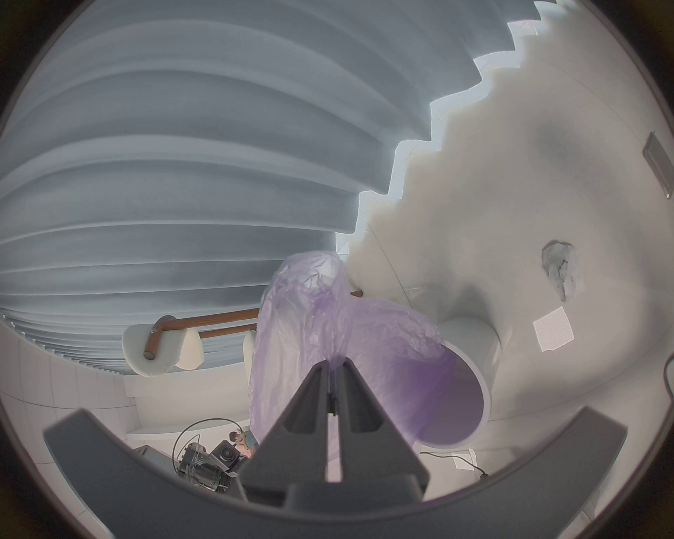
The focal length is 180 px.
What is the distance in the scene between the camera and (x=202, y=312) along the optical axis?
0.807 metres

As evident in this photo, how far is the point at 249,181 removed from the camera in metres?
0.433

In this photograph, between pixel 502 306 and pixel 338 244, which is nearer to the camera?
pixel 502 306

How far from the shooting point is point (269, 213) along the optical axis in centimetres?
48.9

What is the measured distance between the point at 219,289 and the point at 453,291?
0.933m

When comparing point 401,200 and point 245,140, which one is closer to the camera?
point 245,140

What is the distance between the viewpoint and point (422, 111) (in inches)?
14.08

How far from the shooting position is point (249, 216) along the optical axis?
0.461 metres

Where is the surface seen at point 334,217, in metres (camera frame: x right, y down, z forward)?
(-0.006, -0.182, 0.612)

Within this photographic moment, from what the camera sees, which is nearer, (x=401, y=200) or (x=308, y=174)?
(x=308, y=174)

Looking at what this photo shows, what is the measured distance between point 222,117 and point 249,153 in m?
0.094

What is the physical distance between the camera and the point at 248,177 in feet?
1.403

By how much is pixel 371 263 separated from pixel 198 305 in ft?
2.727

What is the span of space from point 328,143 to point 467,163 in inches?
14.11

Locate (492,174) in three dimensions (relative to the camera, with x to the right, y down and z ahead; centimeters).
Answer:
(37.0, -22.5, 31.6)

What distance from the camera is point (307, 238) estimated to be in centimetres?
71.2

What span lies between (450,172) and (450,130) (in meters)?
0.134

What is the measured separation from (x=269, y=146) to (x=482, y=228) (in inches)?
20.06

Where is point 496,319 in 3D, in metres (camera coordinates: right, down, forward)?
(0.375, 0.115, 0.332)

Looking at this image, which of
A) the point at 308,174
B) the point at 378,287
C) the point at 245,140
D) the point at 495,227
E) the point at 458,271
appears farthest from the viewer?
the point at 378,287

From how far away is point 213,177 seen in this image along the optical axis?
37.8 cm

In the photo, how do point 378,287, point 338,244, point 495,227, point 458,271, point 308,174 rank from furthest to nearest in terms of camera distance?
1. point 338,244
2. point 378,287
3. point 308,174
4. point 458,271
5. point 495,227

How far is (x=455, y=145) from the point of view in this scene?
37.7 cm
